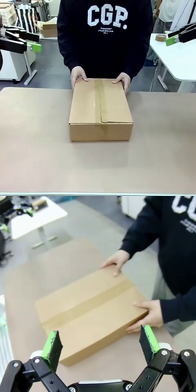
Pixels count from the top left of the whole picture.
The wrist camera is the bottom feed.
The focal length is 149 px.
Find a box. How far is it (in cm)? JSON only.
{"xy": [87, 312], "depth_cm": 47.7}
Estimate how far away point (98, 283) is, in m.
0.541
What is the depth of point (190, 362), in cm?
7.5
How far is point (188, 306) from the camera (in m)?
0.372
